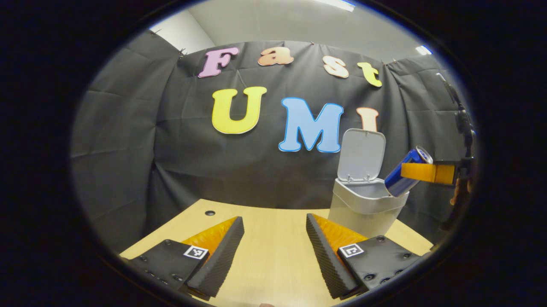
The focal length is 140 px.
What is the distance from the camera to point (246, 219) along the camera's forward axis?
59.8 cm

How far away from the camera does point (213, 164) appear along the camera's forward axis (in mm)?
733

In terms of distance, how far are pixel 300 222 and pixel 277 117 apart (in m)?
0.628

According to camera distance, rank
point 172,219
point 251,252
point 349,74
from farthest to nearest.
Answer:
point 349,74 > point 172,219 > point 251,252

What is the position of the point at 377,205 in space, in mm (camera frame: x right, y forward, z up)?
(254, 239, -131)

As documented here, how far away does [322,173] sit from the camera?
74.4 centimetres

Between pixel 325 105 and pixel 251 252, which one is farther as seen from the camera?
pixel 325 105

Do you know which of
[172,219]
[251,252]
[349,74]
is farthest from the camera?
[349,74]

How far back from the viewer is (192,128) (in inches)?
28.12

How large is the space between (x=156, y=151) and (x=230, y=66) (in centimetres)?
84.7

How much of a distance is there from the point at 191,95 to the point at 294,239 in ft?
3.504

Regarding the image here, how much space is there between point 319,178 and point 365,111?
1.884 ft

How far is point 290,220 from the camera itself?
0.607 meters

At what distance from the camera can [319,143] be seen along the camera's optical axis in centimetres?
71.4

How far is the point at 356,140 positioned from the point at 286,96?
0.476 meters

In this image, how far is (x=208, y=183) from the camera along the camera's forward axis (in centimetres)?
74.4

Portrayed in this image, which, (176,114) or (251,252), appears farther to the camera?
(176,114)

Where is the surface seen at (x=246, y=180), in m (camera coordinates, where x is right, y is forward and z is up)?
(-0.149, 0.744, -0.147)

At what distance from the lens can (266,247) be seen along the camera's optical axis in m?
0.401

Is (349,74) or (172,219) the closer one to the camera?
(172,219)

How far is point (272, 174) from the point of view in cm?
74.1

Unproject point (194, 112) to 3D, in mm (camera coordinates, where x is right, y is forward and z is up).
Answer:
(-485, 705, 318)

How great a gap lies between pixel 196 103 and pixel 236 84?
28.4cm
